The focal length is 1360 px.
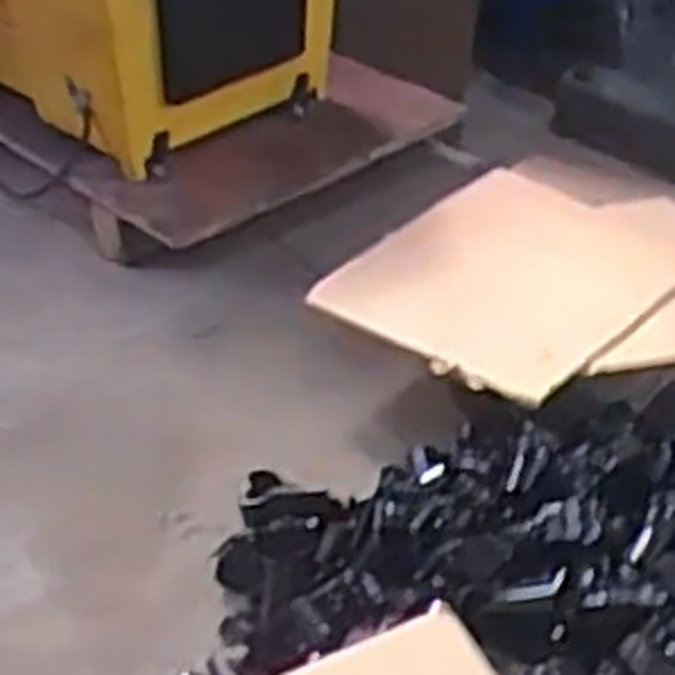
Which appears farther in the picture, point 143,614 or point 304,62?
point 304,62

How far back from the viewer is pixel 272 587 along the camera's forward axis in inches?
41.47

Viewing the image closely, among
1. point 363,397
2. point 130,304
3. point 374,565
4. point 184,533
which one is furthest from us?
point 130,304

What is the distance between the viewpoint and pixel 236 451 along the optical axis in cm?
122.3

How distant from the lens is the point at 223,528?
3.672ft

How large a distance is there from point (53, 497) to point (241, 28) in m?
0.527

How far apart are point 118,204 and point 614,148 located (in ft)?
1.942

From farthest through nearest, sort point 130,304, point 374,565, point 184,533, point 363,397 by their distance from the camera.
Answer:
point 130,304
point 363,397
point 184,533
point 374,565

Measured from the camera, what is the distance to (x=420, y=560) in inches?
39.16

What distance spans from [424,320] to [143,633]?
1.113ft

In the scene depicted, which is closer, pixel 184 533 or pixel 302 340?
pixel 184 533

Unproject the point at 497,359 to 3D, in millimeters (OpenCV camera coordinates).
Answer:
(130, 17, 1098)

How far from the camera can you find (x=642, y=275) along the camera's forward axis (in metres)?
1.192

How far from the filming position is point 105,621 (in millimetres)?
1059

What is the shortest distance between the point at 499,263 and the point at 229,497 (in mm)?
318

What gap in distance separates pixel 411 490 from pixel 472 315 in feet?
0.589

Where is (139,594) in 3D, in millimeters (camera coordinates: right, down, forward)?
(-154, 200, 1080)

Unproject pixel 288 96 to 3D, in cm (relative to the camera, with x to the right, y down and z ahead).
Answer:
(-5.6, -27.8, 155.5)

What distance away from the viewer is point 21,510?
1.182 m

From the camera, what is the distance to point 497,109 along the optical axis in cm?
172.1

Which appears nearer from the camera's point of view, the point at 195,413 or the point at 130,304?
the point at 195,413

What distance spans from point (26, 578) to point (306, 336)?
1.297ft

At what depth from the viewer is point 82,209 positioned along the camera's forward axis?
4.984ft
